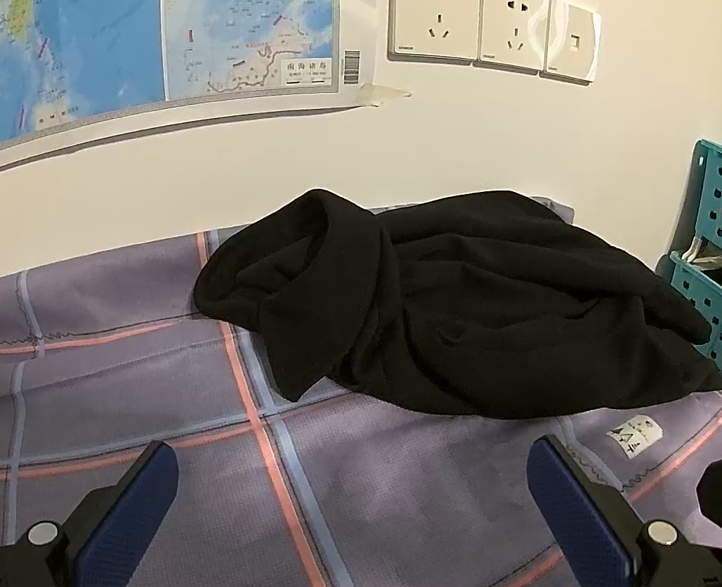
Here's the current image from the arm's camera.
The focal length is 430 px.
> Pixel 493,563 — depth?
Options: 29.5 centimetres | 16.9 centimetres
16.9 centimetres
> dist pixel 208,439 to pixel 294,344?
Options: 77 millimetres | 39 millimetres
77 millimetres
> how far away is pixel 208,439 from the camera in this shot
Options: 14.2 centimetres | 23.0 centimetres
23.0 centimetres
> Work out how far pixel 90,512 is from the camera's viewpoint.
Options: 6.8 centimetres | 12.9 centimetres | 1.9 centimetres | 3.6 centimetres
6.8 centimetres
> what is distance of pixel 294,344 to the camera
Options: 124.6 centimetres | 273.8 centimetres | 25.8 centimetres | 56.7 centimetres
25.8 centimetres
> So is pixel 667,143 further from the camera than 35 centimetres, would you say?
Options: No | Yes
Yes
